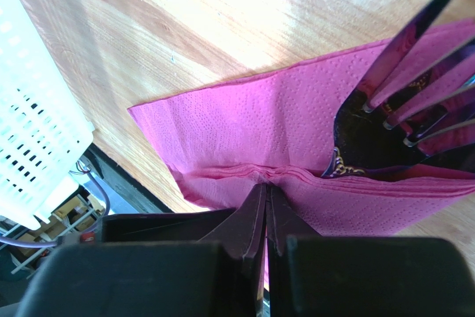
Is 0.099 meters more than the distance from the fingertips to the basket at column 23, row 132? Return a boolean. False
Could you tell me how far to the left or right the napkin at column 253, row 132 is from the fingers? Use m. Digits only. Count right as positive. -0.005
